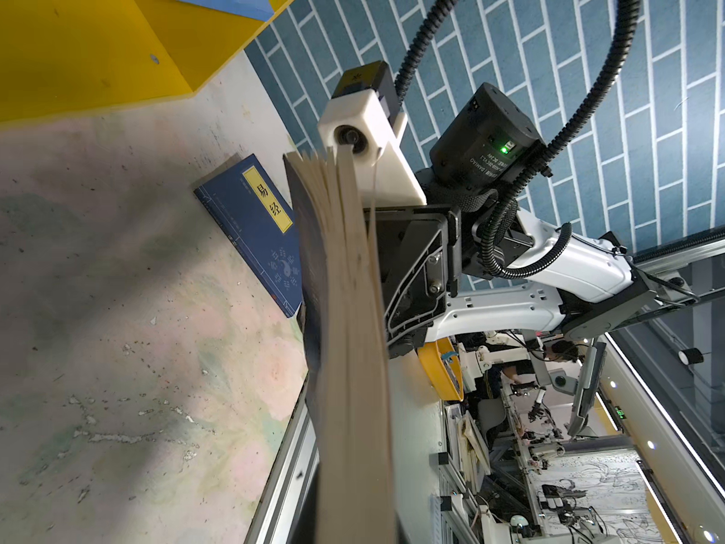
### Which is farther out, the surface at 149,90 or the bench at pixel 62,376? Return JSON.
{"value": "surface at 149,90"}

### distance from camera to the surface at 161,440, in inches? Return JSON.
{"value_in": 8.7}

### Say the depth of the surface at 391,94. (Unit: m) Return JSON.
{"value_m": 0.162}

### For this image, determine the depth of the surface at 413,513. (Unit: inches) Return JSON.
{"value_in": 21.3}

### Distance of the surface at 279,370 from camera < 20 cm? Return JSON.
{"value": false}

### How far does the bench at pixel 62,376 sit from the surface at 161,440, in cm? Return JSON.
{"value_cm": 8.0}

